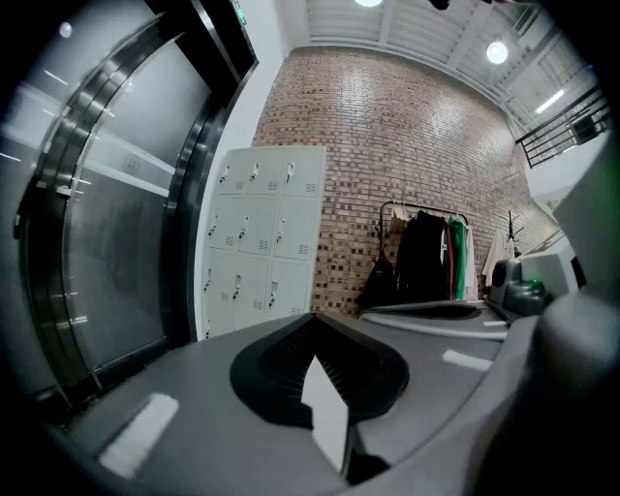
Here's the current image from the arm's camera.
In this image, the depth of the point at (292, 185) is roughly 1017 millimetres.
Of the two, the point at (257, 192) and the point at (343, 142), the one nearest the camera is the point at (257, 192).
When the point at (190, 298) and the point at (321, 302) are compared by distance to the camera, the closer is the point at (190, 298).
